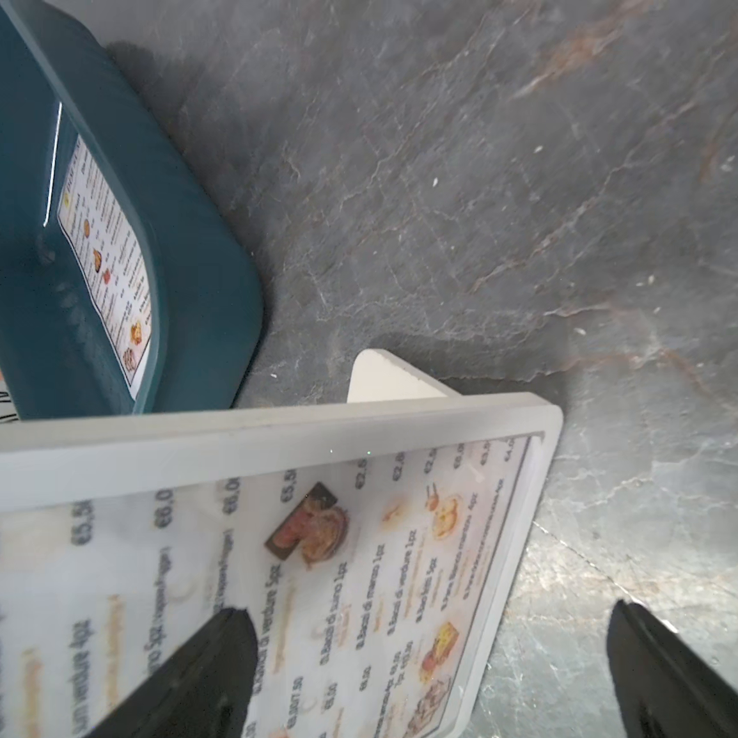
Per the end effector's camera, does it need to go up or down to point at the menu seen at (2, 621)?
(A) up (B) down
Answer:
(A) up
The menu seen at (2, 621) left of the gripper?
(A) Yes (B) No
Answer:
(A) Yes
